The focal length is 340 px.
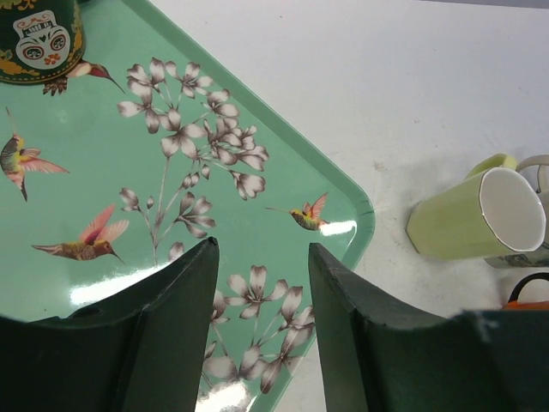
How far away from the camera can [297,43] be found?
0.420 metres

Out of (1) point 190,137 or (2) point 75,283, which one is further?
(1) point 190,137

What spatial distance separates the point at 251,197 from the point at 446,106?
13.34 inches

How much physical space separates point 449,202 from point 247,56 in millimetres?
273

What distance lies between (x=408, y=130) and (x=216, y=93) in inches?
10.15

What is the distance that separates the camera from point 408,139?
1.451ft

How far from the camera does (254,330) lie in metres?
0.309

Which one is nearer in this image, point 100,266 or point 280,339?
point 100,266

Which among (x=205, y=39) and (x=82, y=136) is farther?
(x=205, y=39)

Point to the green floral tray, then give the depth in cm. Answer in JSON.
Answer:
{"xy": [103, 145], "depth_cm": 30.4}

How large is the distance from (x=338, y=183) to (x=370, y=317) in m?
0.316

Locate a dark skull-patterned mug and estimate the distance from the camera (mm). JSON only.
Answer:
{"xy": [39, 39], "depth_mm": 256}

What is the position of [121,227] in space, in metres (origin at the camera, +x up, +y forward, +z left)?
(-0.016, 0.292, 0.131)

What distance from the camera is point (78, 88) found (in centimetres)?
31.0

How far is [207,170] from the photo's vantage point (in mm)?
332

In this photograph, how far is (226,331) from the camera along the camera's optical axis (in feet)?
0.985

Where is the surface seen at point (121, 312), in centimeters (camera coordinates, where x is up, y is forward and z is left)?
(-2.3, 7.4, 3.3)

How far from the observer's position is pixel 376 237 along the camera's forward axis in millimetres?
386

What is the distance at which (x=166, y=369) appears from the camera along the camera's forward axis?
0.274 ft
